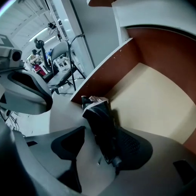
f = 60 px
[request] Give me the depth of the spot at pixel 54,116. Measure in cm. Just the number.
[reply] 11.0
[request] Give me the depth of the black folded fabric umbrella at 99,118. Measure in cm. Just the number.
[reply] 13.1
[request] Give me the depth of the open wooden drawer at 155,100. Measure in cm. Just the number.
[reply] 10.9
[request] Give me the depth of the spot at pixel 136,64. Measure in cm. Just the number.
[reply] 16.8
[request] Give me the depth of the spot at pixel 82,128. Measure in cm. Just the number.
[reply] 8.7
